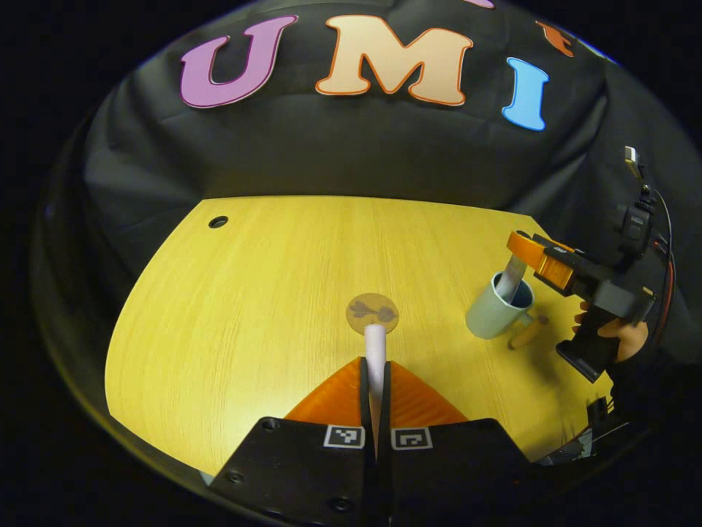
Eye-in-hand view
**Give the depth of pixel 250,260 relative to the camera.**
453 mm.

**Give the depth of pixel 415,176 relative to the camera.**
616 mm.

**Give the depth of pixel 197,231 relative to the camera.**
503 mm.

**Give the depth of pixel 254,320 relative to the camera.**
354 mm.

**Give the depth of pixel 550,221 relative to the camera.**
685 mm.

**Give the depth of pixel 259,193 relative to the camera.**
614 mm.

